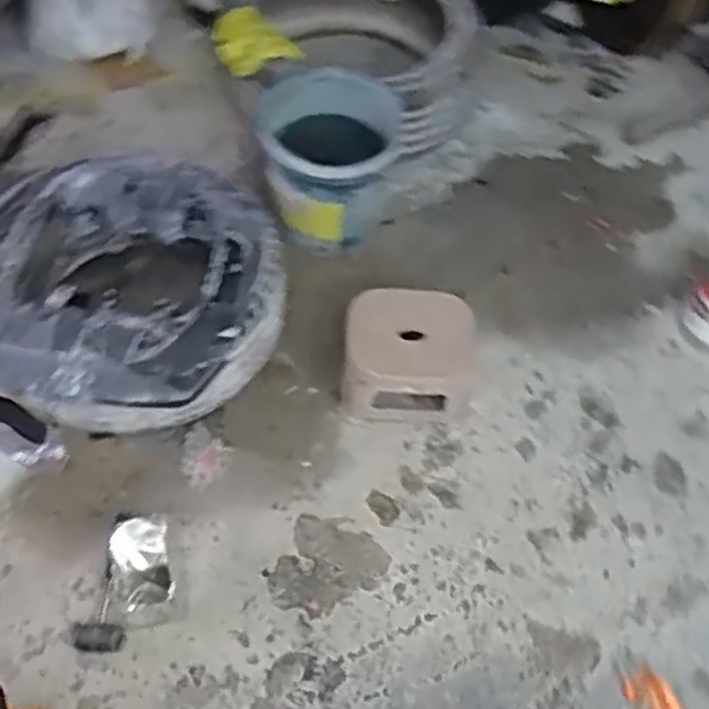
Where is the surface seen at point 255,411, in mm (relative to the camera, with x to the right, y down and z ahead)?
(-205, 119, 1592)

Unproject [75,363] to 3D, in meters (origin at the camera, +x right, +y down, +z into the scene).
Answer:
(-0.496, 0.017, 1.385)

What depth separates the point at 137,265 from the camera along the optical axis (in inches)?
70.03

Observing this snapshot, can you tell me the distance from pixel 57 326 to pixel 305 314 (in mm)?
624

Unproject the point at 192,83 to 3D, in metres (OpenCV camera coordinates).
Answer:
(-0.465, -0.779, 2.276)

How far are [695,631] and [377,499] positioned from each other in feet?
2.09

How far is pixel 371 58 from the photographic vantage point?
2366 mm

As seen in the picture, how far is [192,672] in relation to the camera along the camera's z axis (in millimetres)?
1286

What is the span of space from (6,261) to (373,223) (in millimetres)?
829

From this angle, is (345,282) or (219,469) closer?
(219,469)

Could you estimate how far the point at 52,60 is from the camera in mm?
2108

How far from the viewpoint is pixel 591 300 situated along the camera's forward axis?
73.46 inches

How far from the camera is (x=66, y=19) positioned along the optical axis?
2.09 metres

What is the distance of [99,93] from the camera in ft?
6.88

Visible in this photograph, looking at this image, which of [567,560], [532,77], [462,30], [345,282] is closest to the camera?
[567,560]

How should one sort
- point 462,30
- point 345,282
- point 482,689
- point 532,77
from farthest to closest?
point 532,77
point 462,30
point 345,282
point 482,689

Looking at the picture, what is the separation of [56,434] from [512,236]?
1.18 meters

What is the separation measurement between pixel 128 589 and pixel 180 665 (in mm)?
168

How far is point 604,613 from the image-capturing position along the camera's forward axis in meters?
1.38

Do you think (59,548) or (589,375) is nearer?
(59,548)

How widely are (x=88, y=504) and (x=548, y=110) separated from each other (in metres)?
1.69

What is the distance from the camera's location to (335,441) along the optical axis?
1.56 m
